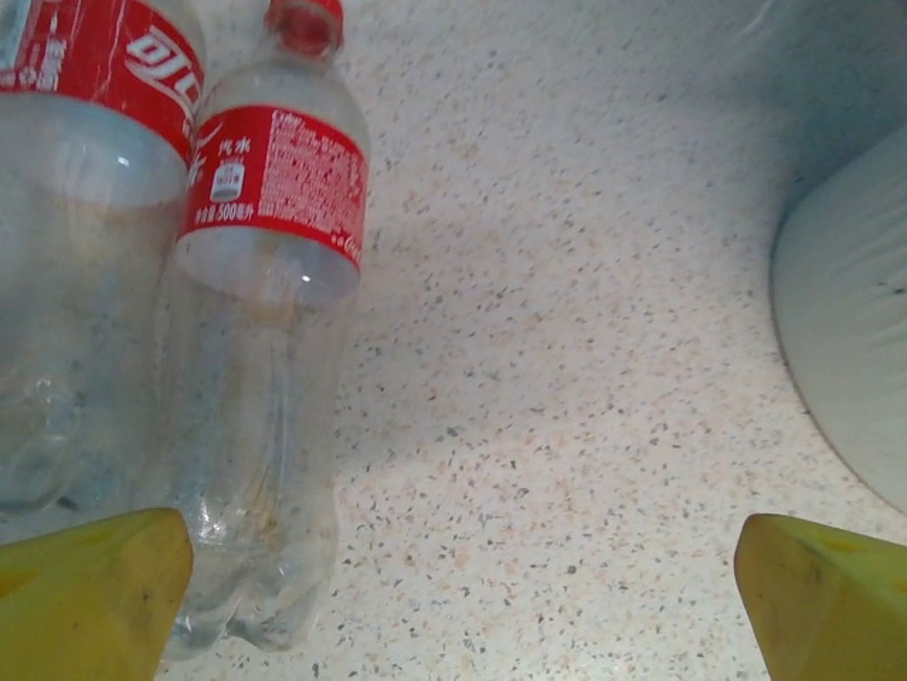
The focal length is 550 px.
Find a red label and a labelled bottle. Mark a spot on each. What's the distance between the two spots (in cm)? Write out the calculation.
Red label: pixel (272, 169), depth ≈ 17.1 cm
Labelled bottle: pixel (262, 268), depth ≈ 17.9 cm
Offset across the image ≈ 3.0 cm
Depth offset = 17.9 − 17.1 = 0.8 cm
Distance = √(offset across the image² + depth offset²) = √(3.0² + 0.8²) = 3.1 cm
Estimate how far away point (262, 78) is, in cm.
18.8
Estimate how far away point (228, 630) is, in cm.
18.3
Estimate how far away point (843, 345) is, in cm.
26.4
